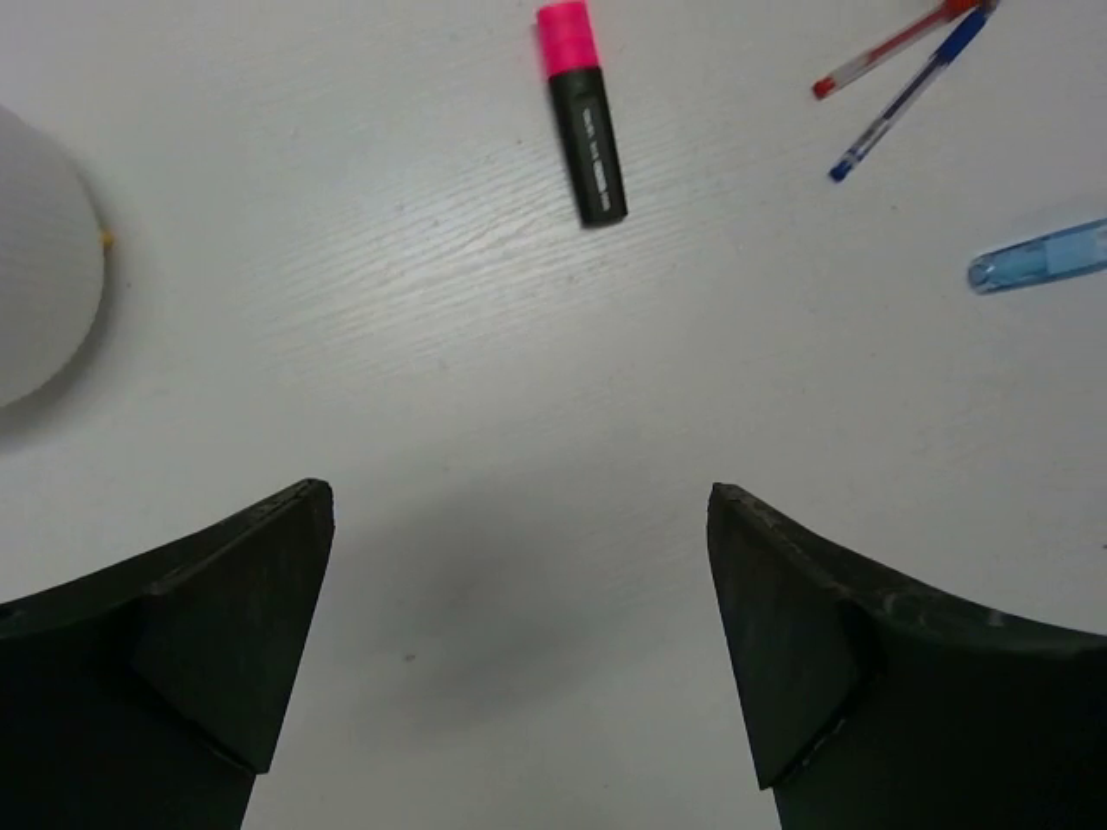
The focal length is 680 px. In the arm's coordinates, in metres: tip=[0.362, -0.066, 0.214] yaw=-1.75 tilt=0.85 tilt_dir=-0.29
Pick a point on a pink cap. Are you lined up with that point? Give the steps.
Pink cap: at (566, 38)
Spot straight below the gripper: (485, 439)
Offset right in the picture: about 0.039 m
Offset up in the picture: about 0.194 m
Picture right, in the arm's axes = (cos(yaw), sin(yaw)) = (cos(-1.75), sin(-1.75)) = (-0.178, -0.984)
Picture up, in the arm's axes = (-sin(yaw), cos(yaw)) = (0.984, -0.178)
Move = offset right * picture right + offset up * picture up = 0.039 * (-0.178, -0.984) + 0.194 * (0.984, -0.178) = (0.184, -0.073) m
Goal = tip + move = (0.362, -0.066) + (0.184, -0.073) = (0.546, -0.139) m
Distance to move = sqrt(0.184^2 + (-0.073)^2) = 0.198 m
Lined up (within 0.02 m)? 0.198 >= 0.02, so no
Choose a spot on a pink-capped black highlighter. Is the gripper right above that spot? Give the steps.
Pink-capped black highlighter: at (575, 73)
Spot straight below the gripper: (485, 439)
Offset right in the picture: about 0.044 m
Offset up in the picture: about 0.178 m
Picture right, in the arm's axes = (cos(yaw), sin(yaw)) = (cos(-1.75), sin(-1.75)) = (-0.178, -0.984)
Picture up, in the arm's axes = (-sin(yaw), cos(yaw)) = (0.984, -0.178)
Move = offset right * picture right + offset up * picture up = 0.044 * (-0.178, -0.984) + 0.178 * (0.984, -0.178) = (0.167, -0.075) m
Goal = tip + move = (0.362, -0.066) + (0.167, -0.075) = (0.529, -0.141) m
Distance to move = sqrt(0.167^2 + (-0.075)^2) = 0.183 m
Lined up (within 0.02 m)? 0.183 >= 0.02, so no
